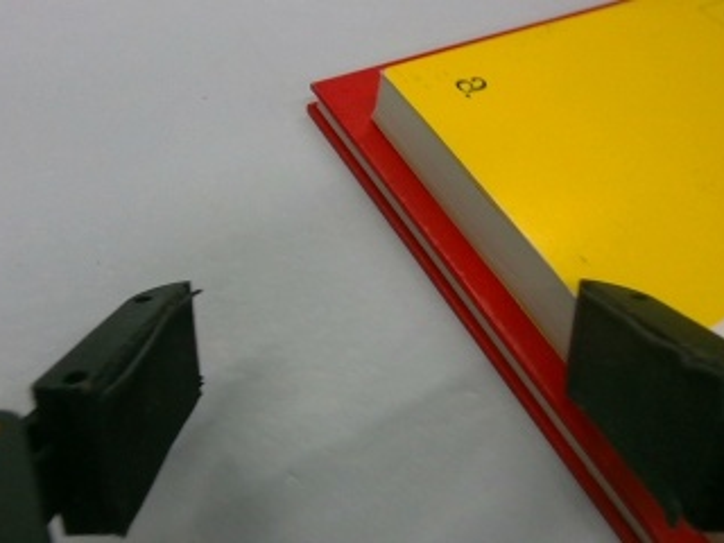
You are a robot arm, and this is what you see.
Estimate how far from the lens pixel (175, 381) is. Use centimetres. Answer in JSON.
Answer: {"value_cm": 8.0}
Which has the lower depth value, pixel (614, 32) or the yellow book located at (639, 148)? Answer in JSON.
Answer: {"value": "yellow book located at (639, 148)"}
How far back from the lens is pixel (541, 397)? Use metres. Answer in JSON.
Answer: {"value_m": 0.110}
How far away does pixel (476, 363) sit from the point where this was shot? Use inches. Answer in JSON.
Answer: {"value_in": 4.8}
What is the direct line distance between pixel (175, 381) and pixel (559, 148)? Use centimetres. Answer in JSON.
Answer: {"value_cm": 10.4}
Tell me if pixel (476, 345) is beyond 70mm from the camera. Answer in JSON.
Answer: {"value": true}
